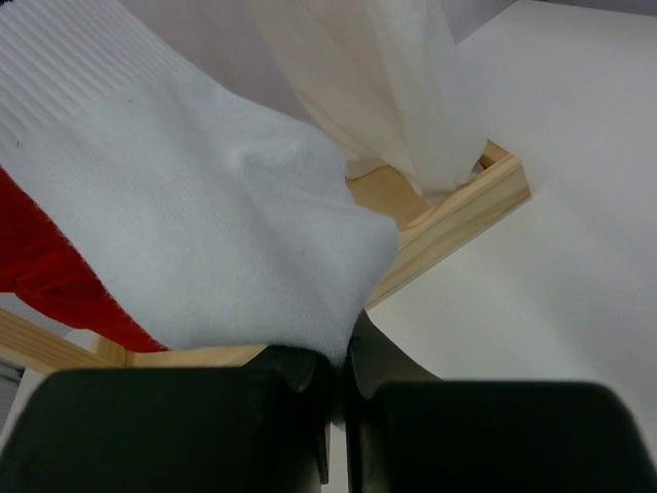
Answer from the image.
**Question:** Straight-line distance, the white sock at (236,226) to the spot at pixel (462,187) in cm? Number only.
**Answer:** 32.1

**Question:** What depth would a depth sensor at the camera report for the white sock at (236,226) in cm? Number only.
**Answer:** 9.2

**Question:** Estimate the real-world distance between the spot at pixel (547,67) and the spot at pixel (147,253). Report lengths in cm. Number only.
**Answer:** 56.4

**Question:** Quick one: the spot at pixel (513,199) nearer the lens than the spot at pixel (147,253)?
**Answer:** No

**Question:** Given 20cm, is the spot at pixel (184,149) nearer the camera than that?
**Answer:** Yes

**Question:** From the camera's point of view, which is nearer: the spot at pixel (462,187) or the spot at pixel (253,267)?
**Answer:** spot at pixel (253,267)

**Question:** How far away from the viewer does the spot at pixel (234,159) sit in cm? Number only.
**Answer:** 10.4

